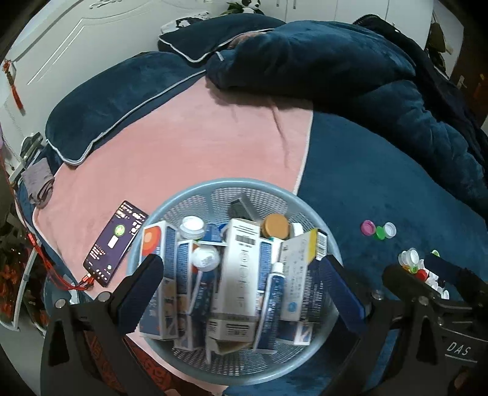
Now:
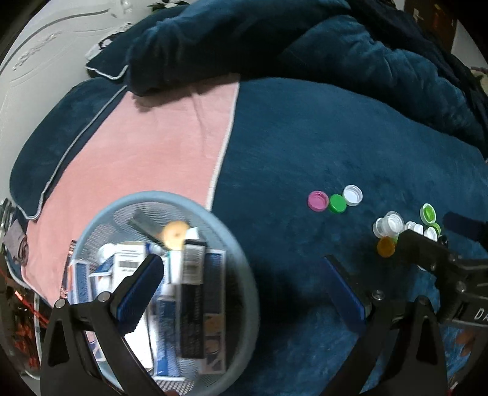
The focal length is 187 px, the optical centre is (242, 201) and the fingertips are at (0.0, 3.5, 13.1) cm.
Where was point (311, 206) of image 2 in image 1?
[363, 231]
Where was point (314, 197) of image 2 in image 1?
[366, 224]
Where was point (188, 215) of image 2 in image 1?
[293, 211]
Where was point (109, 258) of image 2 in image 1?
[215, 230]
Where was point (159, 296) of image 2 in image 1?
[272, 273]
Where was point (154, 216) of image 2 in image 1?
[256, 204]
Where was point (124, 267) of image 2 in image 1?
[241, 242]
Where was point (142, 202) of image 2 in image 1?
[251, 188]
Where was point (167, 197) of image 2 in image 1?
[279, 191]
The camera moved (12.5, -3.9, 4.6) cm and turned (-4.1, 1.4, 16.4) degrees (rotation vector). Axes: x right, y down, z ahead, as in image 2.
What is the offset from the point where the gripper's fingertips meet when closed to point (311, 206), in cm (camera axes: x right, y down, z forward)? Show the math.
In image 1: (363, 231)
Lens distortion: too large to triangulate
Depth ≈ 25.6 cm
Right of the camera ≈ 9.9 cm
Down from the camera ≈ 0.7 cm
Offset = (right, down, depth) − fingertips = (9.9, 0.7, 25.6) − (0.0, 3.5, 13.1) = (9.9, -2.8, 12.5) cm
Between the fingers? no
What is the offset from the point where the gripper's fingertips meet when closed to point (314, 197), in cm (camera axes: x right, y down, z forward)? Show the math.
In image 1: (366, 224)
Lens distortion: too large to triangulate
Depth ≈ 25.9 cm
Right of the camera ≈ 10.5 cm
Down from the camera ≈ -0.7 cm
Offset = (right, down, depth) − fingertips = (10.5, -0.7, 25.9) − (0.0, 3.5, 13.1) = (10.5, -4.2, 12.8) cm
Between the fingers? no
